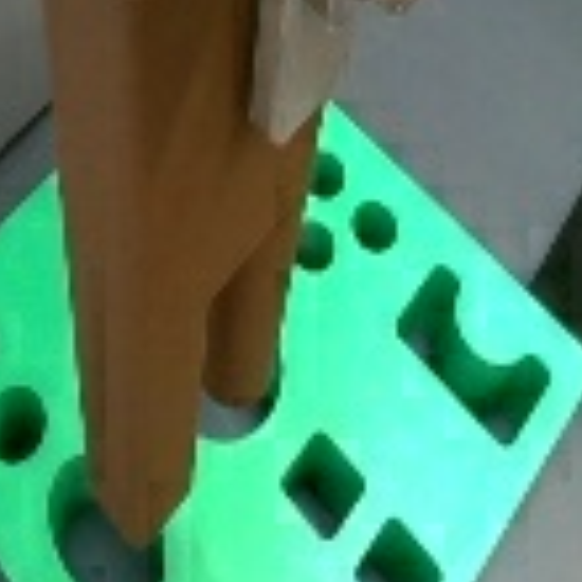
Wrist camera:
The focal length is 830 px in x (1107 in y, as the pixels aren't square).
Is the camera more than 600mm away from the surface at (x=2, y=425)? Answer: No
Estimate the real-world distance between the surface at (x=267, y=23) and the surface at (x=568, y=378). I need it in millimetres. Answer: About 294mm apart.
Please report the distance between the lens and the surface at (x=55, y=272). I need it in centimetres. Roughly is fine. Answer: Maybe 38cm.
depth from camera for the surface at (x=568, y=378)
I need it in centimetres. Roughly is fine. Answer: Close to 39cm.
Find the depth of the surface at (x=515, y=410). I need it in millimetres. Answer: Roughly 417mm.
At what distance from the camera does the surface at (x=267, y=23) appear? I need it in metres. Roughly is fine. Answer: Looks like 0.13m.
